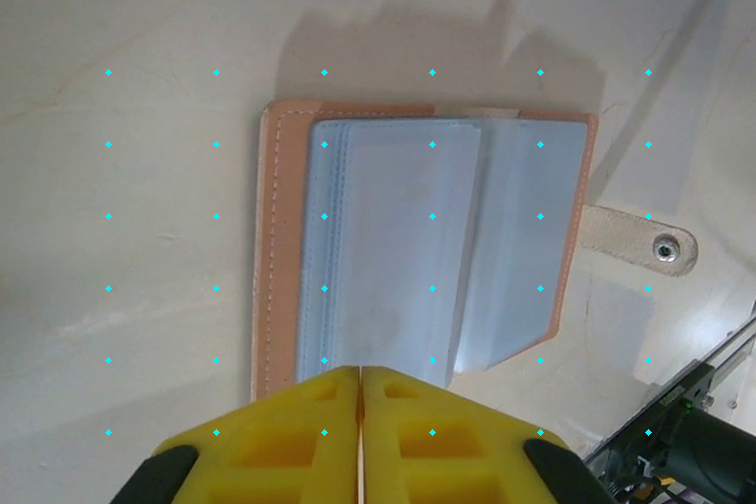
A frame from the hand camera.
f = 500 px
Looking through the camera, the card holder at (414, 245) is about 6 in away.
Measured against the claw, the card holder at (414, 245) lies right.
